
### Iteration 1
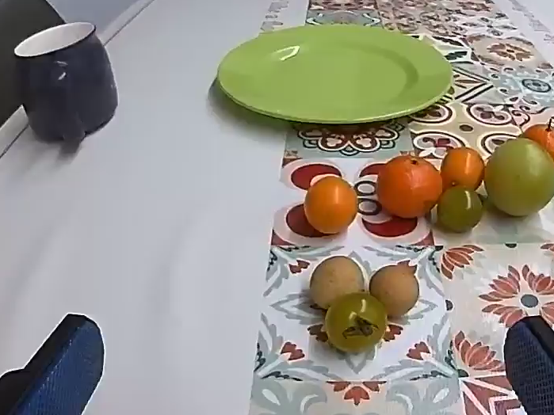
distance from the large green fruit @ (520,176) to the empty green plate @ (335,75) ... 233 millimeters

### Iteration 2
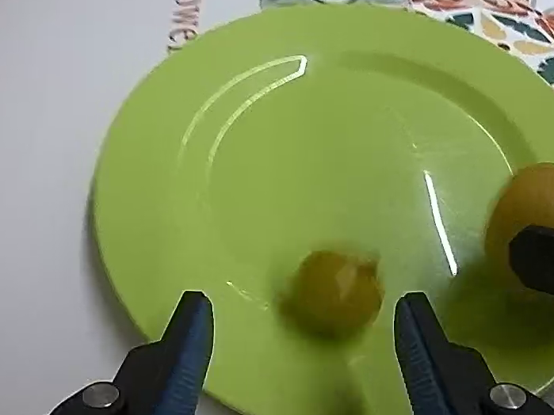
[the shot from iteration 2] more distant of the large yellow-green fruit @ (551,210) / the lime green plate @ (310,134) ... the lime green plate

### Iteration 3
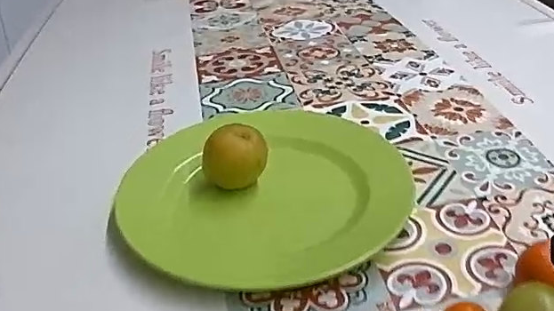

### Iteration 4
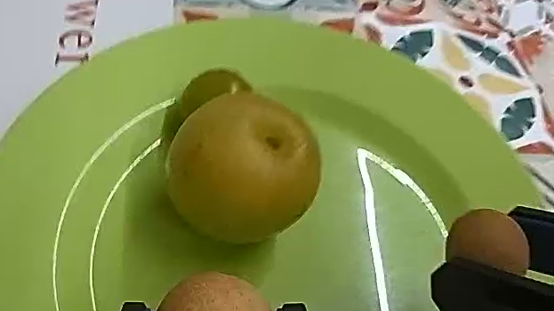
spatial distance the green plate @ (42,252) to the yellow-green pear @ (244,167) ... 72 millimeters
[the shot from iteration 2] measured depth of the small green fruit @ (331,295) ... 147 millimeters
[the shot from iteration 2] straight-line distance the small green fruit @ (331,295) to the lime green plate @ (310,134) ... 89 millimeters
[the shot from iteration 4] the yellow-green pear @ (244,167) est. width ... 46 millimeters
